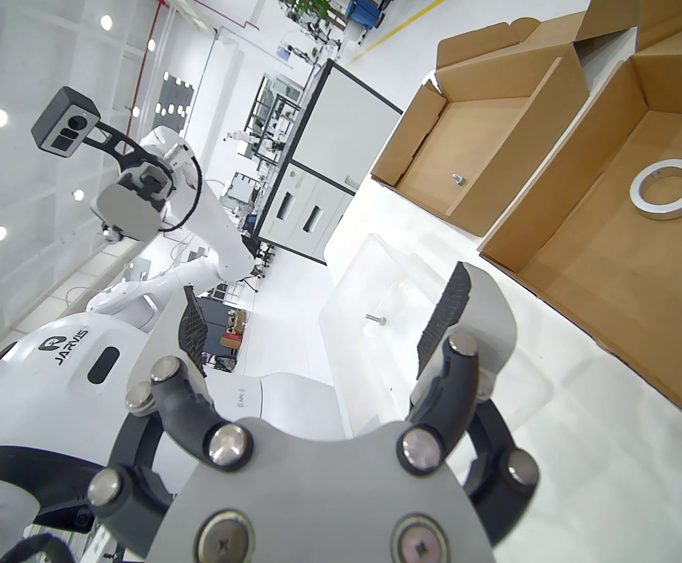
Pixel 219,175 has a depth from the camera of 563.8 cm.
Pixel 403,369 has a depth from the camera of 38.8 cm.
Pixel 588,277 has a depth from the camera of 22.0 cm.
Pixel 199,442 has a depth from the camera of 6.0 cm.
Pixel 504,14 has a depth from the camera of 138.4 cm.
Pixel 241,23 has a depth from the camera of 457.3 cm.
